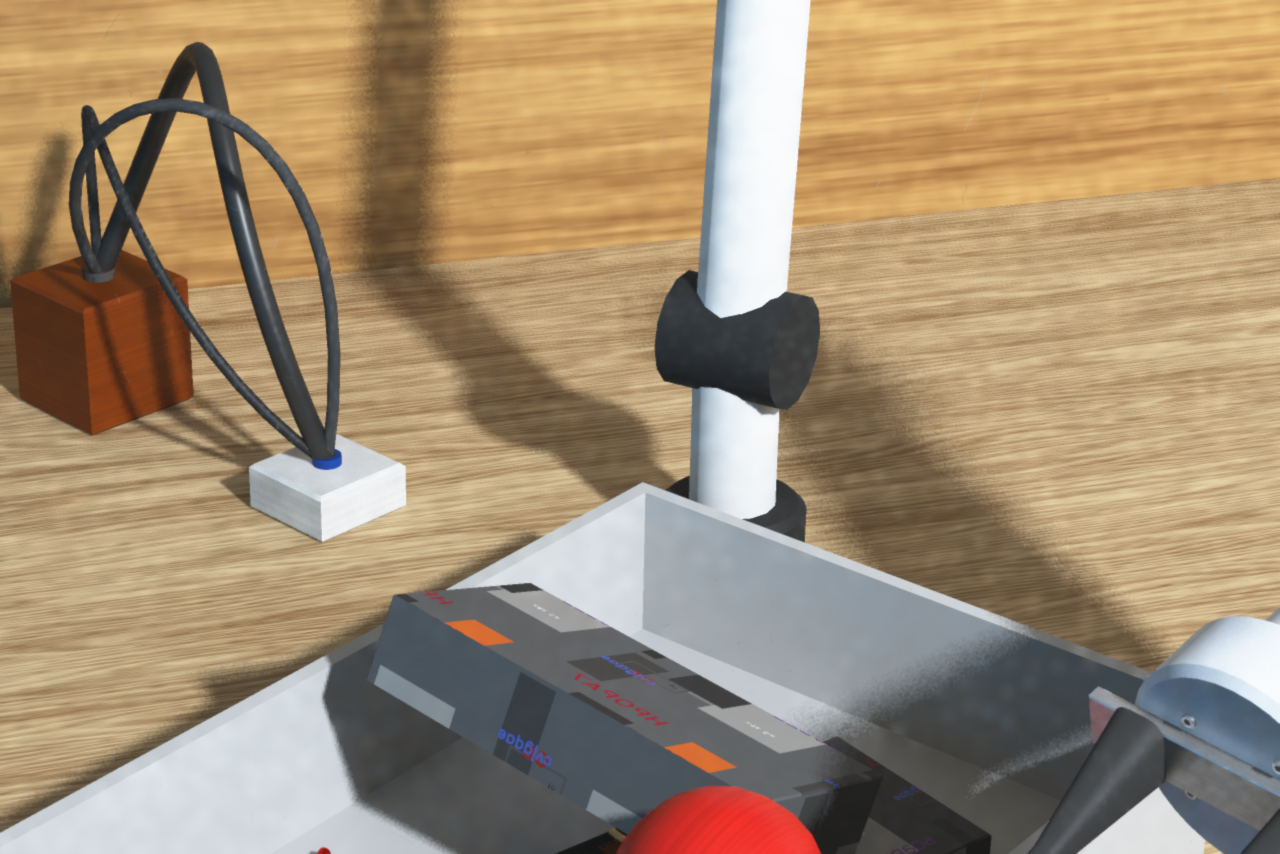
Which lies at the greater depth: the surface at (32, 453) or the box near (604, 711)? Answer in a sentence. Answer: The surface at (32, 453) is the farther one.
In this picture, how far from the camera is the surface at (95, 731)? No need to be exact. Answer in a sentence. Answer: The depth is 1.3 metres.
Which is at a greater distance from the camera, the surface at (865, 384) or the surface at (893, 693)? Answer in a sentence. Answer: The more distant is the surface at (865, 384).
